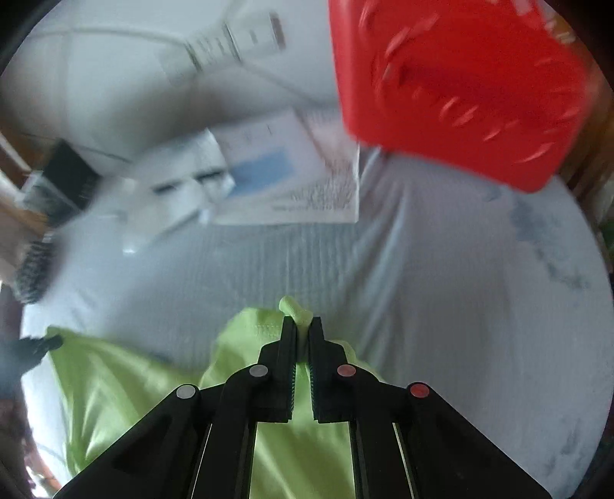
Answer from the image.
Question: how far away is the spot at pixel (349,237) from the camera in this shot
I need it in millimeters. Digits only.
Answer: 249

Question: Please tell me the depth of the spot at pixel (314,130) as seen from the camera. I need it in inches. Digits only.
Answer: 13.2

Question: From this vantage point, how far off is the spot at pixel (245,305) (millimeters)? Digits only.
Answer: 235

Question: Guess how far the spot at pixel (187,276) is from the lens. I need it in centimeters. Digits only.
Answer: 26.1

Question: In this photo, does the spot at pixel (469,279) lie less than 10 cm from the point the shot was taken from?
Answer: Nope

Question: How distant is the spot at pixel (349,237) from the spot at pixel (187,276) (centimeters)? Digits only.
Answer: 19.2

